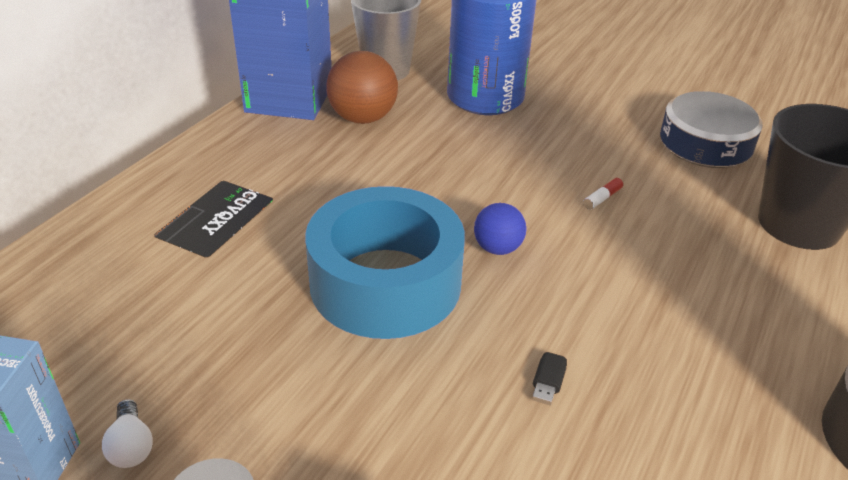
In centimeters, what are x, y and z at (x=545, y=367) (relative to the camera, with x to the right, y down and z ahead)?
(7.8, 8.2, 50.7)

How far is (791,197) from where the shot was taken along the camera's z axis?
597 millimetres

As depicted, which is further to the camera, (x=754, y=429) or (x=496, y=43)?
(x=496, y=43)

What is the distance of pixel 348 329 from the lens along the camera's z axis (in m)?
0.537

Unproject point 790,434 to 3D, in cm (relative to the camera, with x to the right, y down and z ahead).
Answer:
(22.5, 11.9, 48.4)

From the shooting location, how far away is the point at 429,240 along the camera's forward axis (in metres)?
0.579

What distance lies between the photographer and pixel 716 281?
0.590 metres

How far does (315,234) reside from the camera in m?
0.544

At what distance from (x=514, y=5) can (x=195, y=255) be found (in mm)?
347

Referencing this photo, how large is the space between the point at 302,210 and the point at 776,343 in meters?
0.369

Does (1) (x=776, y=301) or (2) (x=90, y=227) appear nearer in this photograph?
(1) (x=776, y=301)

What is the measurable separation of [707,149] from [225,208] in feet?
1.370

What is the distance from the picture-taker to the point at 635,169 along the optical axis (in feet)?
2.302

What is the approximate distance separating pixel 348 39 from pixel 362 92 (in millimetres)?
208

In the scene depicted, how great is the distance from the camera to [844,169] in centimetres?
55.8

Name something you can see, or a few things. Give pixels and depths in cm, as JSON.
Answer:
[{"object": "cup", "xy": [388, 30], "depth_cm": 76.9}, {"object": "battery", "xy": [603, 193], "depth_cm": 65.6}]

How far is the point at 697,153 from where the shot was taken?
0.698 metres
